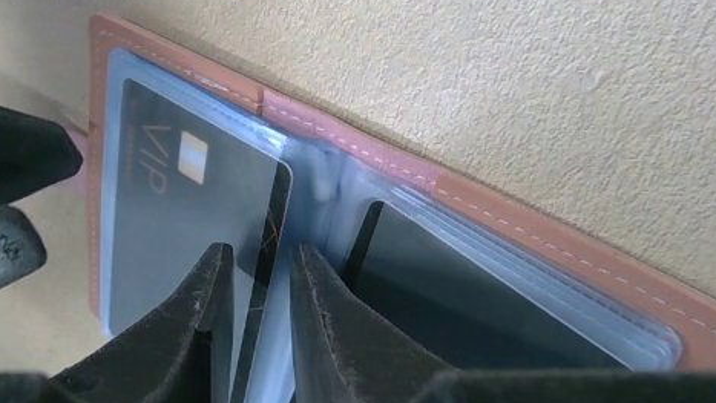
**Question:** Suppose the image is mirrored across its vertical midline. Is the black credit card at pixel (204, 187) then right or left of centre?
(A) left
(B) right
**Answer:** (B) right

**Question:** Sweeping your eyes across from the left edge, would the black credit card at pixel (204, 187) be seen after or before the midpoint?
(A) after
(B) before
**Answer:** (B) before

